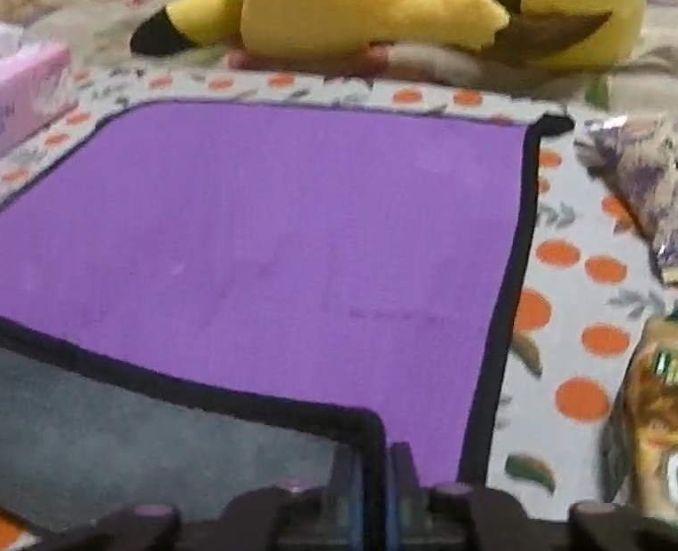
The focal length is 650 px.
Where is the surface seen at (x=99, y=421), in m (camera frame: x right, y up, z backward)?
(-0.065, -0.039, -0.167)

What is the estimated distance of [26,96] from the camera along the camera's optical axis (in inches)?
17.16

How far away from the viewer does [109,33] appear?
72.3 cm

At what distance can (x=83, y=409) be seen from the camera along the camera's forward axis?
0.169 m

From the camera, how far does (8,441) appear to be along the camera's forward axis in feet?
0.574

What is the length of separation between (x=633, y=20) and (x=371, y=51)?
0.739 ft

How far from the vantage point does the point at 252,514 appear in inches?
3.48

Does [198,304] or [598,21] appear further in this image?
[598,21]

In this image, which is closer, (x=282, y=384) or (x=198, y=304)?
(x=282, y=384)

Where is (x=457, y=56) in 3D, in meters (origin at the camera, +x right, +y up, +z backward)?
(0.099, 0.188, -0.534)

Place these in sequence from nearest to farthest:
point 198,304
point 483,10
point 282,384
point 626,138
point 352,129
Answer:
point 282,384
point 198,304
point 626,138
point 352,129
point 483,10

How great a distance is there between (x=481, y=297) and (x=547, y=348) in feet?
0.122

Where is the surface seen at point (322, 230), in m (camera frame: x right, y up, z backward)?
(-0.008, 0.022, -0.318)

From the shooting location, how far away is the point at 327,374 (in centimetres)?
24.4

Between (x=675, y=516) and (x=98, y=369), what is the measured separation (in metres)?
0.159

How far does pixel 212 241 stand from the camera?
1.038ft

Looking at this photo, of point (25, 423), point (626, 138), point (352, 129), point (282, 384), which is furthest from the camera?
point (352, 129)

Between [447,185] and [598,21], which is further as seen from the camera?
[598,21]

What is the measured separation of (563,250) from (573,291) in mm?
31

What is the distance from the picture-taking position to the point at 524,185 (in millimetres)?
339

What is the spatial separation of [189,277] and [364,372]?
10.0cm

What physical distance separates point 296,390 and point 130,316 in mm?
89

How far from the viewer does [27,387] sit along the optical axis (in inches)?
6.83
